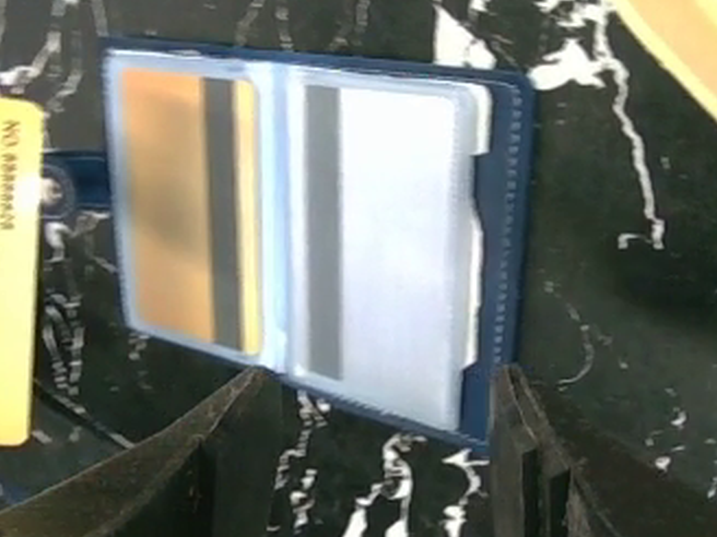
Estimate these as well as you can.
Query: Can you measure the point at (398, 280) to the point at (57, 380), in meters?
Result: 0.196 m
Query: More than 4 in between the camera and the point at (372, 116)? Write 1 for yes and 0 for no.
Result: 1
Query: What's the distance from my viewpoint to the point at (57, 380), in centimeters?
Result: 36.8 cm
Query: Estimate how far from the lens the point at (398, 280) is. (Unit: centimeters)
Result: 23.4 cm
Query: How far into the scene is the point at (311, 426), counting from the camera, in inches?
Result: 11.1 in
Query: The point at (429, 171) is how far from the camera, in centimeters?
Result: 22.0 cm
